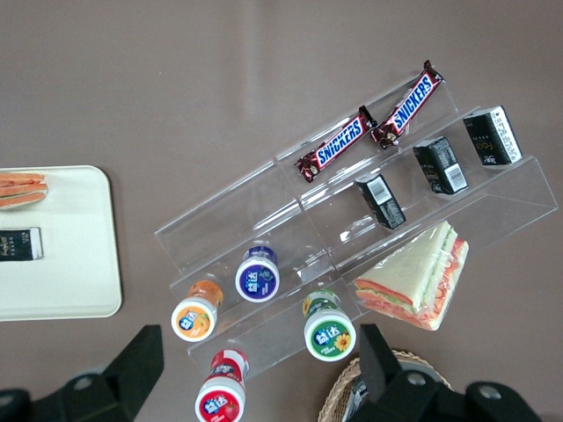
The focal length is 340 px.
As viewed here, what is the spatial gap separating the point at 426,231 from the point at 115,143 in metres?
0.500

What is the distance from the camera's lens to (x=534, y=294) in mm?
604

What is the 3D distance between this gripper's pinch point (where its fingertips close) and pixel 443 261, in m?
0.299

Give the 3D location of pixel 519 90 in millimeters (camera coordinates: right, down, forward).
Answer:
(385, -200, 552)

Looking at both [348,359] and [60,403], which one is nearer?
[60,403]

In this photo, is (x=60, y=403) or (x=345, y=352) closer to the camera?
(x=60, y=403)

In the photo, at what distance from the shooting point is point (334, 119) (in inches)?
21.97

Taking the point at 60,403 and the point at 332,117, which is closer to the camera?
the point at 60,403

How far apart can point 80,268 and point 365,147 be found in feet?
1.756

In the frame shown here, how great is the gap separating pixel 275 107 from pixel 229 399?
1.390 ft

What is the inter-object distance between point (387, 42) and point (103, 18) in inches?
17.91

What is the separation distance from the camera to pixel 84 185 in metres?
0.570

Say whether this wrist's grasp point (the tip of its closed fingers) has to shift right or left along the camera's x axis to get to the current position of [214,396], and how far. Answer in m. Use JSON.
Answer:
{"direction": "left", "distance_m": 0.070}

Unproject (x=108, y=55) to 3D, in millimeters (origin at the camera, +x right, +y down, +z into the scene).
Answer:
(-285, -251, 541)

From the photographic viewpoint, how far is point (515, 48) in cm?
54.3

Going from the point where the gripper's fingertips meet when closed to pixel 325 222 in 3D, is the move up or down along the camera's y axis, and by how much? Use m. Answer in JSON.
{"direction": "up", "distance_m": 0.034}

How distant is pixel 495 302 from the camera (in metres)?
0.605

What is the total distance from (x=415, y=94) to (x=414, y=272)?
0.948 feet

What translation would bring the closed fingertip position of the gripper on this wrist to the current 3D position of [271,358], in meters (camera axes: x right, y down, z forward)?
(-0.009, 0.147, 0.306)

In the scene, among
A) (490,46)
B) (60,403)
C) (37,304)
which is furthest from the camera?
(37,304)

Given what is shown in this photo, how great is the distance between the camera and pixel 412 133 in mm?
558

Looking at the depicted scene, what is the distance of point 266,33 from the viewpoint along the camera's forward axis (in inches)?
21.21

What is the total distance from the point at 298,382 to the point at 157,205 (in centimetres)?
41.0

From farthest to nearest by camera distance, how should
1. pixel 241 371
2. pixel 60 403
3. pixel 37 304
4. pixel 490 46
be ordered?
pixel 37 304 > pixel 490 46 > pixel 241 371 > pixel 60 403

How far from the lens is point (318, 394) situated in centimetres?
62.7

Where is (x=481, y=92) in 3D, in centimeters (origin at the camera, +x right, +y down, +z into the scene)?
(32.3, -19.6, 55.2)

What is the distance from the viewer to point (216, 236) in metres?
0.585
